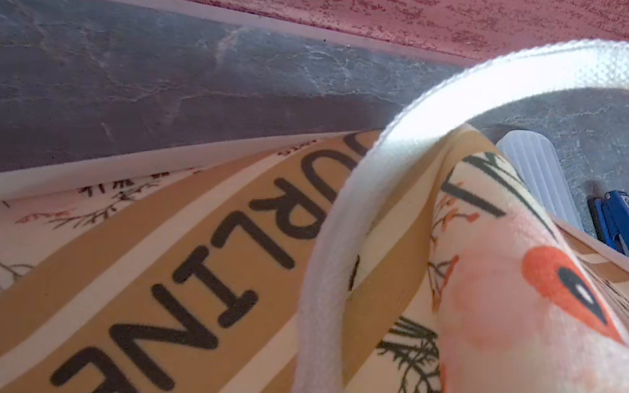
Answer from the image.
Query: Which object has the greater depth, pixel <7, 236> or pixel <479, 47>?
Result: pixel <479, 47>
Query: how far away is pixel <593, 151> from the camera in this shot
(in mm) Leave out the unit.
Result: 542
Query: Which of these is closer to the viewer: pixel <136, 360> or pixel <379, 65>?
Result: pixel <136, 360>
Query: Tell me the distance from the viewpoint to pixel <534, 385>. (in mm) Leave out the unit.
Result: 75
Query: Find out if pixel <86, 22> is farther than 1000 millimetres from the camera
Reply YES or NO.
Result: NO
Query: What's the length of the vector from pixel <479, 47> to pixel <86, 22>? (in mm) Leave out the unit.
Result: 368
